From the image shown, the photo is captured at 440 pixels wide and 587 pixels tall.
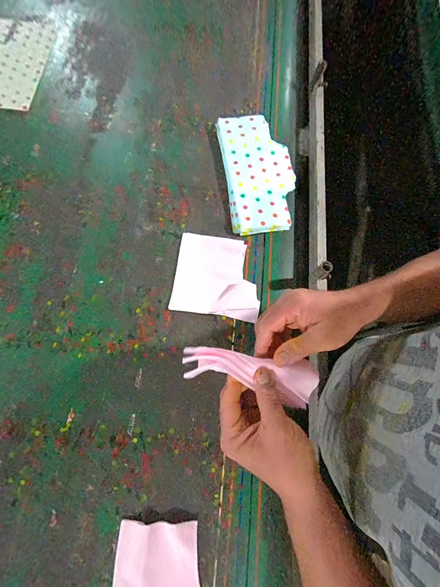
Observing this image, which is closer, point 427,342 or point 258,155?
point 427,342

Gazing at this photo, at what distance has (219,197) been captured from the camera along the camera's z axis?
23.18 inches

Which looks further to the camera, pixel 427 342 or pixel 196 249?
pixel 196 249

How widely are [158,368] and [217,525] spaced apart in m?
0.263

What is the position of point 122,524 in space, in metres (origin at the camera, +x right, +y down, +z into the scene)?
(-0.147, 0.359, 0.388)

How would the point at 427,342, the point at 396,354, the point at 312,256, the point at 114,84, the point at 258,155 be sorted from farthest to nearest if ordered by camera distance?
the point at 114,84, the point at 258,155, the point at 312,256, the point at 396,354, the point at 427,342

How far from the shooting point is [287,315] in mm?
293

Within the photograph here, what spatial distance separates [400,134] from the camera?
77.3 cm

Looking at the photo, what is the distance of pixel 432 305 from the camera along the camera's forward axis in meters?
0.308

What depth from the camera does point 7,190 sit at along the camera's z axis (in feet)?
2.032

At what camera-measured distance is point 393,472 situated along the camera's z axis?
226 mm

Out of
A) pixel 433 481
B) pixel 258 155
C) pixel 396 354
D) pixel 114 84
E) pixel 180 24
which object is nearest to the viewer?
pixel 433 481

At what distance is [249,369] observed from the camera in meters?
0.287

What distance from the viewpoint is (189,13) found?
33.49 inches

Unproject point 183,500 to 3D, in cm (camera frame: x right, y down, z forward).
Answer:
(-5.4, 32.9, 39.2)

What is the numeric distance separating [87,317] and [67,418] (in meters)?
0.177

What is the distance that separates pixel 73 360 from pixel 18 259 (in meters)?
0.242

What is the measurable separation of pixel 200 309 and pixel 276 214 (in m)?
0.250

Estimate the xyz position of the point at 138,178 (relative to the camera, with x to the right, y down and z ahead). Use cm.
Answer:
(-17.4, -24.6, 62.2)

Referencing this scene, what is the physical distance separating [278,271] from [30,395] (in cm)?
50.2

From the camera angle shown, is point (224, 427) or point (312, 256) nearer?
point (224, 427)

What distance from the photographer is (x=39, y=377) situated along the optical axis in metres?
0.476

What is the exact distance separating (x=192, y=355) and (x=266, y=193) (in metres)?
0.410
